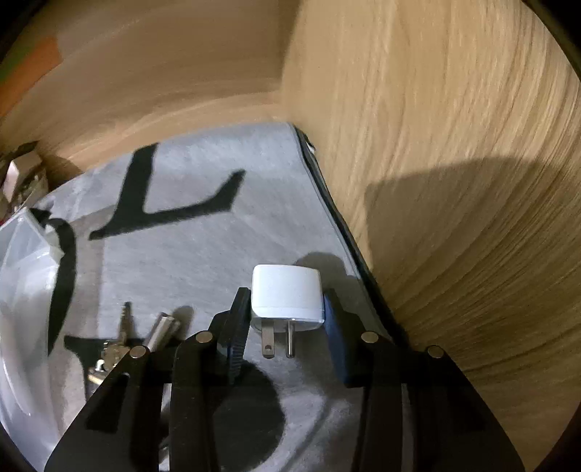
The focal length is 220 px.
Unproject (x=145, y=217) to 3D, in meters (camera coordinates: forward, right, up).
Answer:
(0.182, -0.132, 0.024)

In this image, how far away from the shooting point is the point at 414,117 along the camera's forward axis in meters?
0.074

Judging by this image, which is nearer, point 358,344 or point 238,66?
point 358,344

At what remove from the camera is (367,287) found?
0.143 m

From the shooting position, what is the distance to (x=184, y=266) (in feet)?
0.509

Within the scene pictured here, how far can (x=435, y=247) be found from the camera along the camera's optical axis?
8.4 cm

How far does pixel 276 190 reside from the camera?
0.641 feet

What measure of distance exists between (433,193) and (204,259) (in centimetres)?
15.0

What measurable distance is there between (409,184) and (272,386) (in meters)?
0.129

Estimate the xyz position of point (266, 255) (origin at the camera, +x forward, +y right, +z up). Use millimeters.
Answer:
(161, -14, -9)

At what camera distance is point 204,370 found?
62 mm

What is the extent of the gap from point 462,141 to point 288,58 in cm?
23.1

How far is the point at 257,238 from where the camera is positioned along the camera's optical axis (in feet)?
0.556

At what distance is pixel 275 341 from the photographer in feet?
0.410

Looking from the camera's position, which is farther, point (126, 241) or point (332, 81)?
point (126, 241)

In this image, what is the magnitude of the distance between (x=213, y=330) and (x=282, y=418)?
0.071 metres

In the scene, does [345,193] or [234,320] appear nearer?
[234,320]

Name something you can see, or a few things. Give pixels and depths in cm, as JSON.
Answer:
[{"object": "white plug adapter", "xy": [287, 290], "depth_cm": 10.4}, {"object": "wooden side wall", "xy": [454, 181], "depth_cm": 6.5}]
